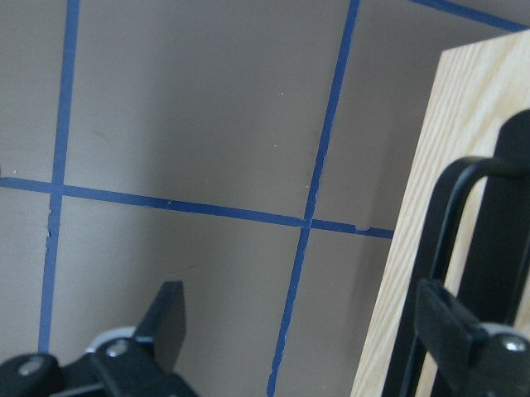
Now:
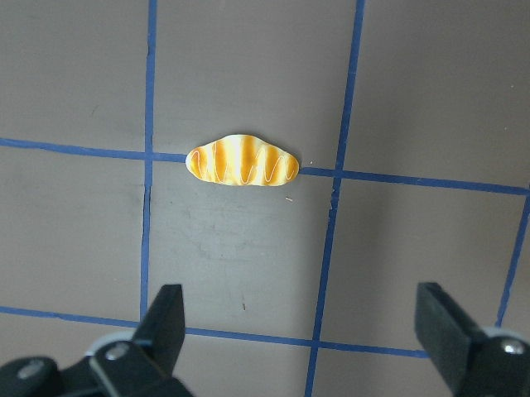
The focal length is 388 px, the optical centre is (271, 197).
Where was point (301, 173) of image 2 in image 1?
[1, 184]
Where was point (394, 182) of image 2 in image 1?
[136, 204]
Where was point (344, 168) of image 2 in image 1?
[66, 182]
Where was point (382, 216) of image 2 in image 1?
[122, 248]
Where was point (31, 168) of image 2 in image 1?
out of view
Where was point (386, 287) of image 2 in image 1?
hidden
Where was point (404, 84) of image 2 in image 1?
[144, 77]
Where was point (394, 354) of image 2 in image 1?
out of view
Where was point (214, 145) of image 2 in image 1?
out of view
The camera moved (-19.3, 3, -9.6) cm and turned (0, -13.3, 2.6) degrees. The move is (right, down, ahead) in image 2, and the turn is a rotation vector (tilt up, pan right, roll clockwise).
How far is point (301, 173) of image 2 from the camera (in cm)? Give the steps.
Match in image 1: (1, 184)
Lens distortion: small
With the camera's turn undone = (1, 184) rotated by (0, 13.3, -2.6) degrees = (118, 194)
Shift in x = 118 - 301 = -183 px
Pixels from centre = 118 - 271 = -153 px
Depth = (focal length * move right - pixels from centre * move ahead) / shift = (388 * (-19.3) - (-153) * (-9.6)) / (-183) = (-7488.4 - 1468.8) / (-183) = -8957.2 / (-183) = 48.9 cm
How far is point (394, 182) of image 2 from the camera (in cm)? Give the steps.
Match in image 1: (136, 204)
Lens distortion: small
With the camera's turn undone = (136, 204) rotated by (0, 13.3, -2.6) degrees = (231, 207)
Shift in x = 231 - 394 = -163 px
Pixels from centre = 231 - 271 = -40 px
Depth = (focal length * move right - pixels from centre * move ahead) / shift = (388 * (-19.3) - (-40) * (-9.6)) / (-163) = (-7488.4 - 384) / (-163) = -7872.4 / (-163) = 48.3 cm
